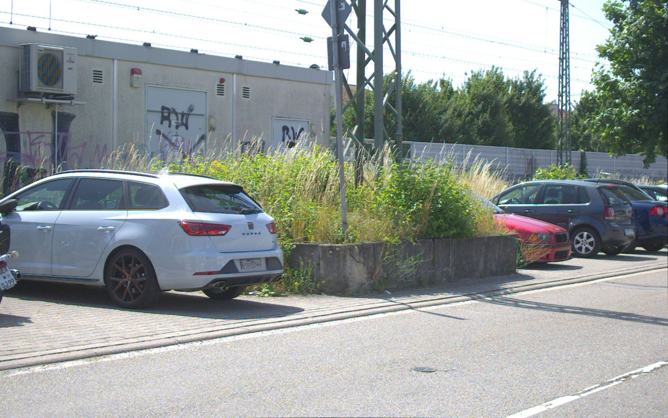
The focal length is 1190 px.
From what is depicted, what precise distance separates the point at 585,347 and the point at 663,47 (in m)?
22.1

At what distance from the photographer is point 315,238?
48.9 feet

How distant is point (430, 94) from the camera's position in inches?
2700

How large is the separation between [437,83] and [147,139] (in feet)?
162

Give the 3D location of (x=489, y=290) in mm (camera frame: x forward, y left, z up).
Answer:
(16141, -2131, -1156)

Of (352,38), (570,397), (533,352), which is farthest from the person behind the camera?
(352,38)

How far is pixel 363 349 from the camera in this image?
10807 millimetres

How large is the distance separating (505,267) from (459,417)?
981cm

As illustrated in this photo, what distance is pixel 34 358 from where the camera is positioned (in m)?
9.42

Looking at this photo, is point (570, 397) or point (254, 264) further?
point (254, 264)

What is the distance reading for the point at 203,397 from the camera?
8.20 metres

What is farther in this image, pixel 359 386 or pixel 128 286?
pixel 128 286

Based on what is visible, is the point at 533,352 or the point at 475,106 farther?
the point at 475,106

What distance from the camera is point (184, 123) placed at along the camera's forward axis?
21.2m

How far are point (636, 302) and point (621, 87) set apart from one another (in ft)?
58.8

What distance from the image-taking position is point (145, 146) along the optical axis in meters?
20.4

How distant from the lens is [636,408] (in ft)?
27.3

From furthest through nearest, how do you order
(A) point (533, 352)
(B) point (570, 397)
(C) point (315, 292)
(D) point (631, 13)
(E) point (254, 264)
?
(D) point (631, 13) > (C) point (315, 292) > (E) point (254, 264) > (A) point (533, 352) > (B) point (570, 397)

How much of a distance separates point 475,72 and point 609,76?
142 feet

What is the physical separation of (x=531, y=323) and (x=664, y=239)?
1225 cm

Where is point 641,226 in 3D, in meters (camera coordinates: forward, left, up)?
(23.11, -6.01, -0.43)

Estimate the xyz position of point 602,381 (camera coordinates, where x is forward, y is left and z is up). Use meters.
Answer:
(9.42, -2.14, -1.39)

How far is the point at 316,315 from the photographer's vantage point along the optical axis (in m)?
12.7
